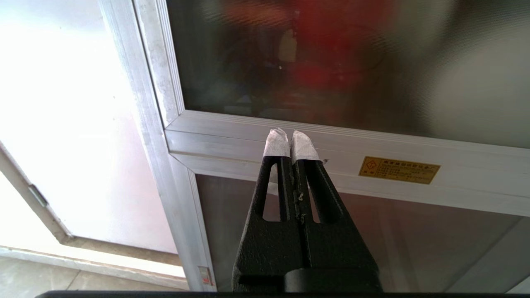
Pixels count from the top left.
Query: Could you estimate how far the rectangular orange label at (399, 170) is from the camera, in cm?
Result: It's roughly 34.9 centimetres from the lens.
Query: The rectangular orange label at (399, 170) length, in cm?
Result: It's about 9.4 centimetres long.
